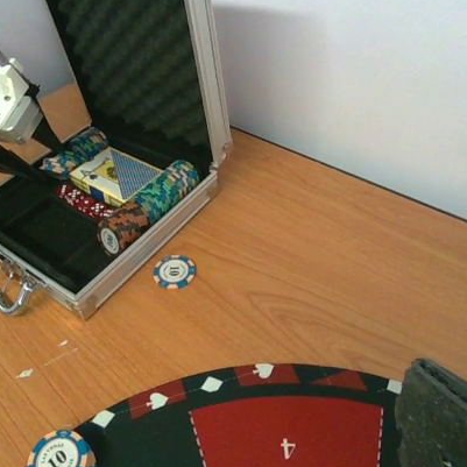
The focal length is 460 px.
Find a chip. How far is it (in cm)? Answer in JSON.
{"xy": [174, 273], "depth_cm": 43.0}
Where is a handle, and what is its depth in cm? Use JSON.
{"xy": [11, 308], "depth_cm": 41.2}
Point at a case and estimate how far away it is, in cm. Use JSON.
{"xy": [129, 8], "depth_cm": 42.4}
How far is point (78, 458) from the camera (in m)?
0.30
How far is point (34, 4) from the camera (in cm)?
74.3
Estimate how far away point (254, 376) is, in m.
0.34
